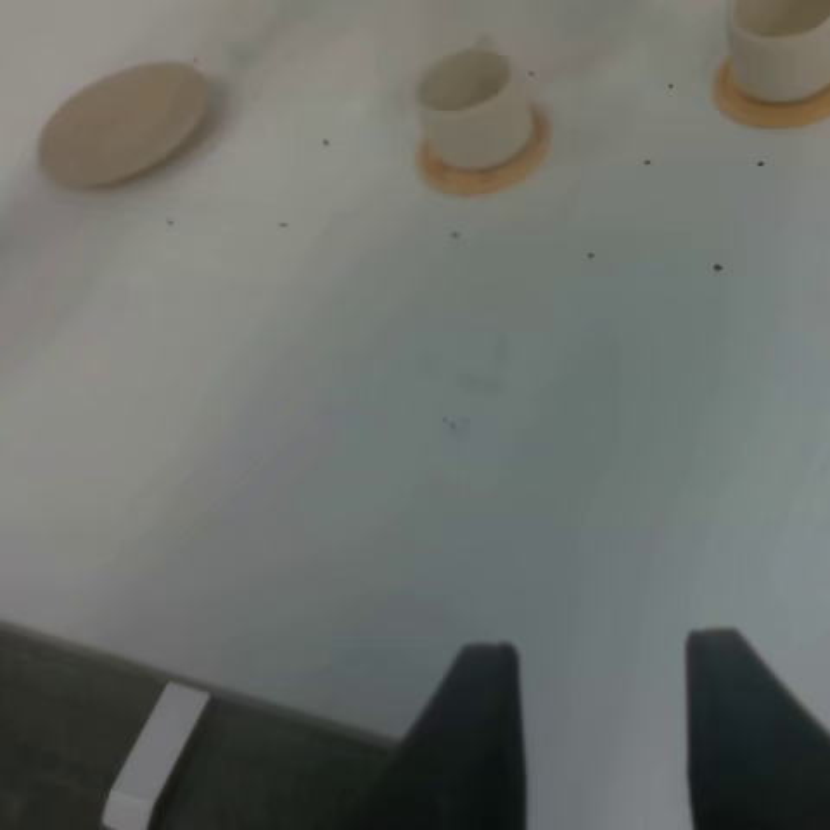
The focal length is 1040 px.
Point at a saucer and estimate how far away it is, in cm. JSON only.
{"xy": [121, 121], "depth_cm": 50.3}
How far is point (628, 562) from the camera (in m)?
0.298
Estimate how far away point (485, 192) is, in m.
0.414
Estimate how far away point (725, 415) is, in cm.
32.2
